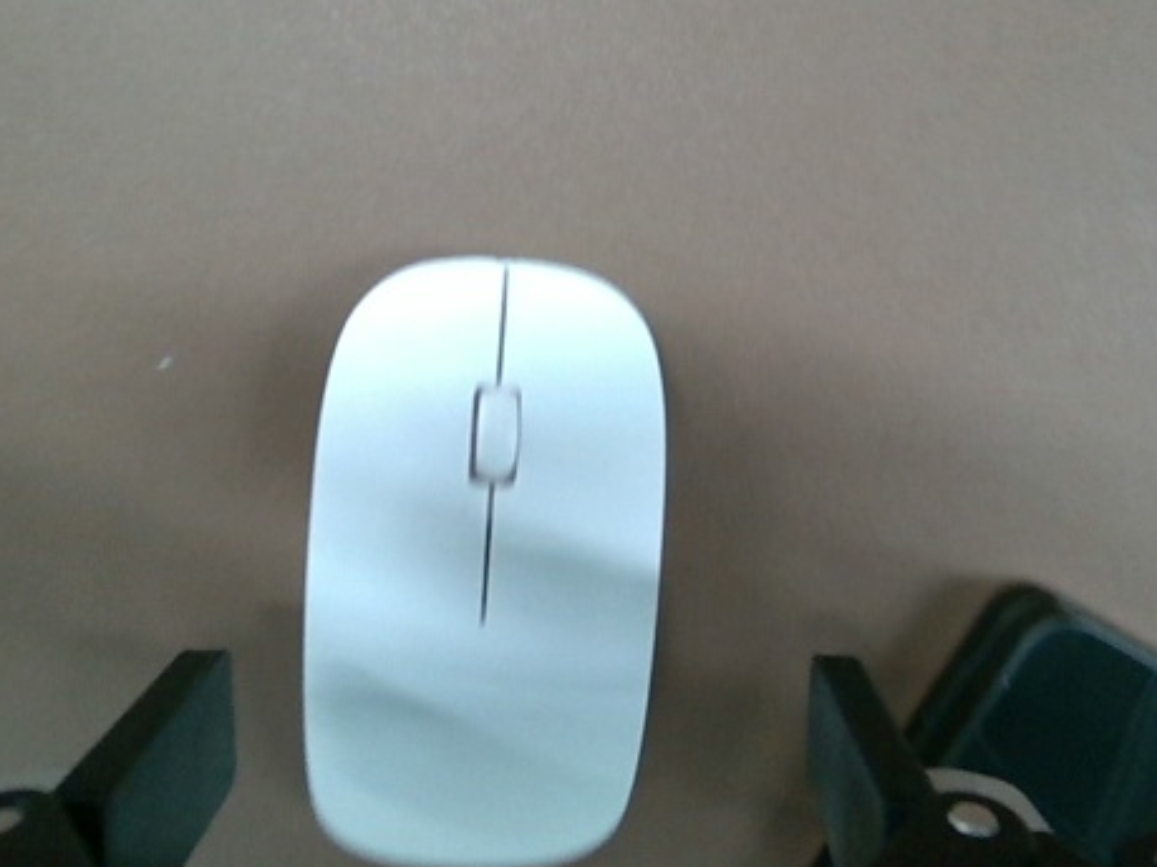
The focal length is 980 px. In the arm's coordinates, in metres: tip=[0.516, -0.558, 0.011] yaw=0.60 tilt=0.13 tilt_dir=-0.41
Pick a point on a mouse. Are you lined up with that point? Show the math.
Mouse: pixel (490, 588)
Going straight down, the gripper lands at: (523, 668)
Error right in the picture ~ -0.006 m
Error up in the picture ~ 0.015 m
Picture right, in the arm's axes = (cos(yaw), sin(yaw)) = (cos(0.60), sin(0.60)) = (0.825, 0.565)
Picture up, in the arm's axes = (-sin(yaw), cos(yaw)) = (-0.565, 0.825)
Move = error right * picture right + error up * picture up = -0.006 * (0.825, 0.565) + 0.015 * (-0.565, 0.825) = (-0.013, 0.009) m
Goal = tip + move = (0.516, -0.558) + (-0.013, 0.009) = (0.503, -0.549) m
Length of the move = sqrt((-0.013)**2 + 0.009**2) = 0.016 m
Lined up (within 0.02 m)? 0.016 < 0.02, so yes
